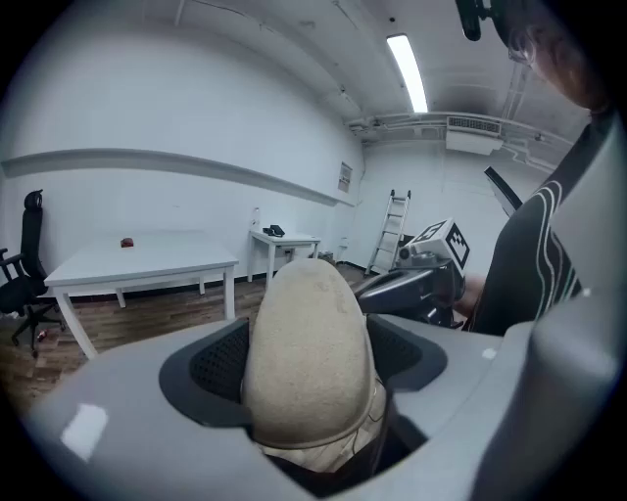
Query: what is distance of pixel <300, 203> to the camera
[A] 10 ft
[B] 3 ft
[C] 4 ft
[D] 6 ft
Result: D
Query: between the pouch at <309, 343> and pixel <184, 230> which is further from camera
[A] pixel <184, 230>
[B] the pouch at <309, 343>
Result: A
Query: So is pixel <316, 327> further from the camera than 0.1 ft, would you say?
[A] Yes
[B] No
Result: A
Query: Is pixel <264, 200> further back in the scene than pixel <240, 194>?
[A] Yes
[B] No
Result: A
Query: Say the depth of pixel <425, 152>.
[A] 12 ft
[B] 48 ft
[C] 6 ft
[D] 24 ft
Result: C
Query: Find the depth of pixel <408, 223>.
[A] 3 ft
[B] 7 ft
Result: B
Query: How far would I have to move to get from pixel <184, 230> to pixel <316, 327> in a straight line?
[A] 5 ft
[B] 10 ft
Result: A
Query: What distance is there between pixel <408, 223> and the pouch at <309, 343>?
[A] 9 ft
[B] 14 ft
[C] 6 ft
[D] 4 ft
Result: A
